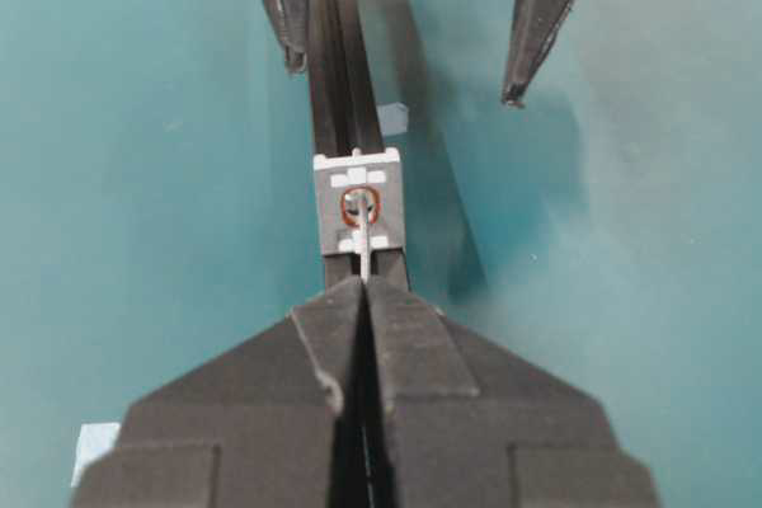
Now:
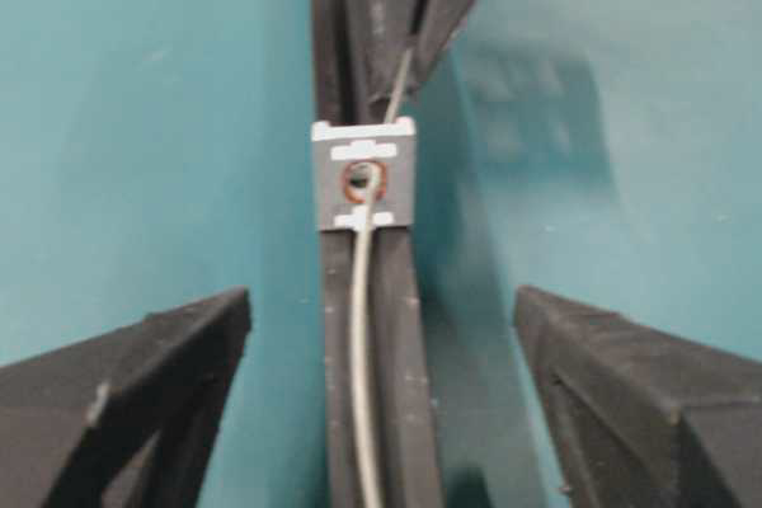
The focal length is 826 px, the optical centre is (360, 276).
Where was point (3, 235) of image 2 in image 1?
[38, 287]
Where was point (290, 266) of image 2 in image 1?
[300, 300]
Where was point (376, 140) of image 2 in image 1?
[368, 167]
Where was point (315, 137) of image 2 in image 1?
[316, 167]
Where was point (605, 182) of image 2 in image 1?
[584, 212]
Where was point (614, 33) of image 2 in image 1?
[586, 84]
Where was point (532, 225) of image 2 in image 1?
[520, 253]
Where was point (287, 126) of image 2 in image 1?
[292, 180]
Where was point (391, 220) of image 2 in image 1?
[386, 243]
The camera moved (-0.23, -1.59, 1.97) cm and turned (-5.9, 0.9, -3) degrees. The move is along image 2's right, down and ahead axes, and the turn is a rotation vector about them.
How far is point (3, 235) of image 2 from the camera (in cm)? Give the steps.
In image 1: (38, 287)
Lens distortion: small
With the camera's turn undone = (38, 287) rotated by (5.9, -0.9, 3) degrees = (23, 184)
Disparity in y = 184 - 235 = -51 px
Pixels from centre = 184 - 276 = -92 px
Depth = (focal length * move down - pixels from centre * move ahead) / disparity = (826 * (-1.59) - (-92) * 1.97) / (-51) = (-1313.34 - (-181.24)) / (-51) = -1132.1 / (-51) = 22.2 cm
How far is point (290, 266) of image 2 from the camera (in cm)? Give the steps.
In image 1: (300, 300)
Lens distortion: small
With the camera's turn undone = (300, 300) rotated by (5.9, -0.9, 3) degrees = (288, 211)
Disparity in y = 211 - 266 = -55 px
Pixels from centre = 211 - 276 = -65 px
Depth = (focal length * move down - pixels from centre * move ahead) / disparity = (826 * (-1.59) - (-65) * 1.97) / (-55) = (-1313.34 - (-128.05)) / (-55) = -1185.29 / (-55) = 21.6 cm
